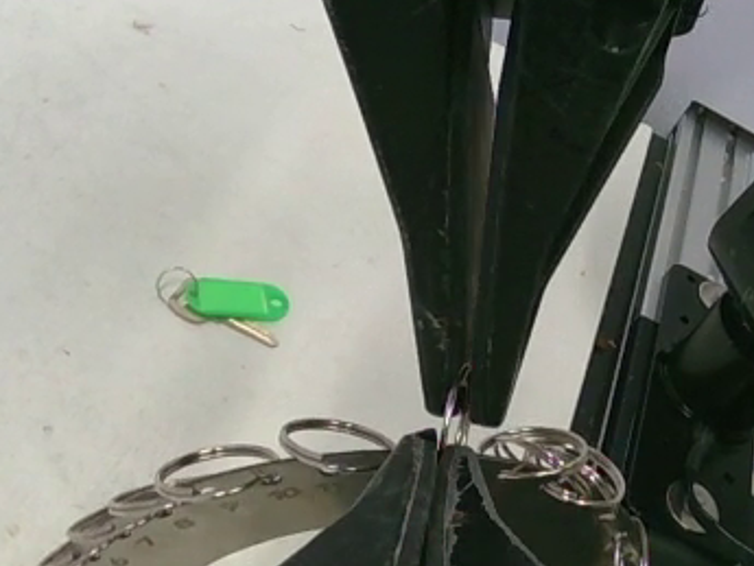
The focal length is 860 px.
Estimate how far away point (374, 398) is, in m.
0.408
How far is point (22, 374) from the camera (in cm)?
34.8
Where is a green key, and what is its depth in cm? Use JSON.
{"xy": [217, 298], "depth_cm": 40.0}
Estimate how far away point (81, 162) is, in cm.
42.5
